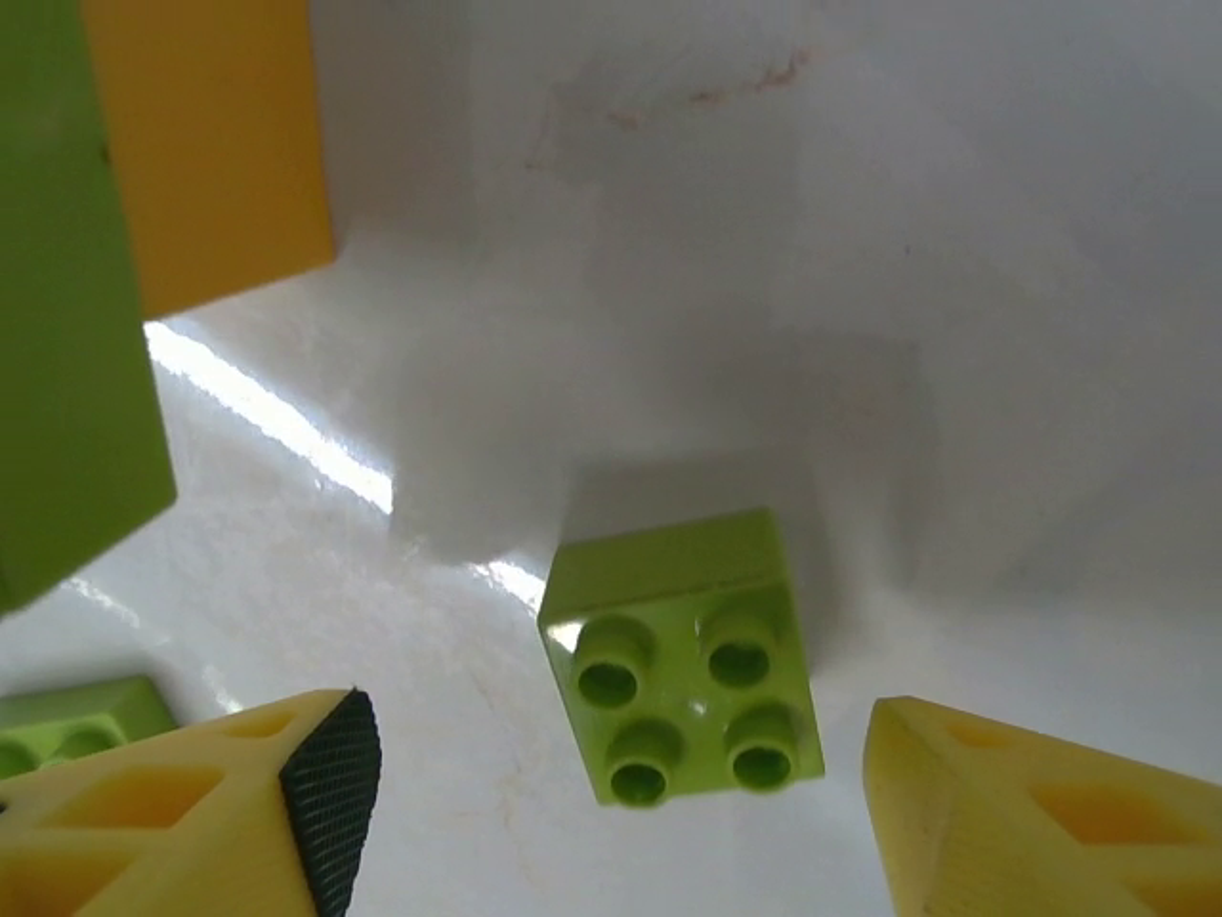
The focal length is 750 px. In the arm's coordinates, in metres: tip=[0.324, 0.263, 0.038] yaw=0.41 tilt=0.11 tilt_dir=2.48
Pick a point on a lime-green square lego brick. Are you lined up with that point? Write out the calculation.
Lime-green square lego brick: at (682, 661)
Spot straight below the gripper: (618, 727)
Error right in the image ≈ 0.007 m
Error up in the image ≈ 0.009 m
Image right, in the arm's axes = (cos(yaw), sin(yaw)) = (cos(0.41), sin(0.41)) = (0.917, 0.399)
Image up, in the arm's axes = (-sin(yaw), cos(yaw)) = (-0.399, 0.917)
Move = error right · image right + error up · image up = 0.007 · (0.917, 0.399) + 0.009 · (-0.399, 0.917) = (0.003, 0.011) m
Goal = tip + move = (0.324, 0.263) + (0.003, 0.011) = (0.327, 0.274) m
Distance to move = √(0.003² + 0.011²) = 0.011 m
Lined up (within 0.02 m)? 0.011 < 0.02, so yes
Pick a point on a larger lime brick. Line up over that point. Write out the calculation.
Larger lime brick: at (67, 306)
Spot straight below the gripper: (618, 727)
Error right in the image ≈ -0.039 m
Error up in the image ≈ 0.056 m
Image right, in the arm's axes = (cos(yaw), sin(yaw)) = (cos(0.41), sin(0.41)) = (0.917, 0.399)
Image up, in the arm's axes = (-sin(yaw), cos(yaw)) = (-0.399, 0.917)
Move = error right · image right + error up · image up = -0.039 · (0.917, 0.399) + 0.056 · (-0.399, 0.917) = (-0.058, 0.036) m
Goal = tip + move = (0.324, 0.263) + (-0.058, 0.036) = (0.266, 0.299) m
Distance to move = √((-0.058)² + 0.036²) = 0.068 m
Lined up before moving (within 0.02 m)? 0.068 ≥ 0.02, so no
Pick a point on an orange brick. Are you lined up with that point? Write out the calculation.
Orange brick: at (212, 132)
Spot straight below the gripper: (618, 727)
Error right in the image ≈ -0.040 m
Error up in the image ≈ 0.069 m
Image right, in the arm's axes = (cos(yaw), sin(yaw)) = (cos(0.41), sin(0.41)) = (0.917, 0.399)
Image up, in the arm's axes = (-sin(yaw), cos(yaw)) = (-0.399, 0.917)
Move = error right · image right + error up · image up = -0.040 · (0.917, 0.399) + 0.069 · (-0.399, 0.917) = (-0.064, 0.047) m
Goal = tip + move = (0.324, 0.263) + (-0.064, 0.047) = (0.260, 0.310) m
Distance to move = √((-0.064)² + 0.047²) = 0.079 m
Lined up (within 0.02 m)? 0.079 ≥ 0.02, so no
